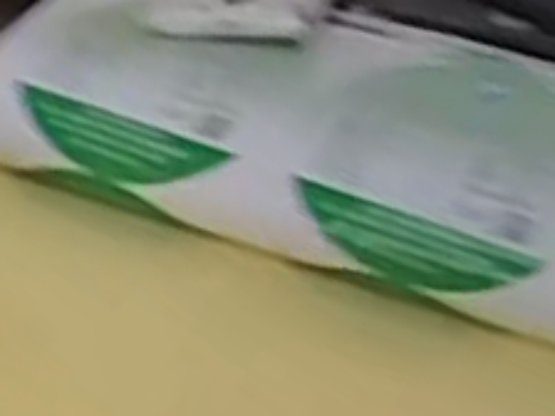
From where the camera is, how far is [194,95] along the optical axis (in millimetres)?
801

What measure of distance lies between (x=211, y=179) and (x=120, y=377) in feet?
0.37

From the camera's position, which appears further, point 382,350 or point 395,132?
point 395,132

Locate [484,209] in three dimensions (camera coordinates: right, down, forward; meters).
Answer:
(0.101, 0.000, 0.745)

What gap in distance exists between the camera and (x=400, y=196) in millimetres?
754

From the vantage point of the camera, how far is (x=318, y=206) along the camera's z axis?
2.487ft

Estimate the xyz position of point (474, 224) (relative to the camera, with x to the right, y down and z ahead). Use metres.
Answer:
(0.096, 0.008, 0.741)

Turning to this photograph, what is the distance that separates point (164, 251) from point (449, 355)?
15.8 cm

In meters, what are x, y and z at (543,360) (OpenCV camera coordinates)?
(0.127, 0.073, 0.732)

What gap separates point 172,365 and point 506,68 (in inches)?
10.83

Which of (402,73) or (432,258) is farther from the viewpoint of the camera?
(402,73)

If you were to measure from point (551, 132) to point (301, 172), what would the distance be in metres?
0.14

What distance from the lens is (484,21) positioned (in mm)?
922

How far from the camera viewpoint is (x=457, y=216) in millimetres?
745

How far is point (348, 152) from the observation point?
77.7 cm

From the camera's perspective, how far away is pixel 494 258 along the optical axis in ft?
2.42

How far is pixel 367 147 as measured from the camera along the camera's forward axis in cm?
78.7

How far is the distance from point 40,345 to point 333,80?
0.23 metres

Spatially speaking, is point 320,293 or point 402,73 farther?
point 402,73

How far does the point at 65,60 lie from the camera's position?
32.19 inches

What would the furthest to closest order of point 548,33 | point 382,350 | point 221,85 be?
point 548,33 → point 221,85 → point 382,350

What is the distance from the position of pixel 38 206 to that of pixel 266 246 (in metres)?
0.12

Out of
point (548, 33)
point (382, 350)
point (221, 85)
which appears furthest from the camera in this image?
point (548, 33)
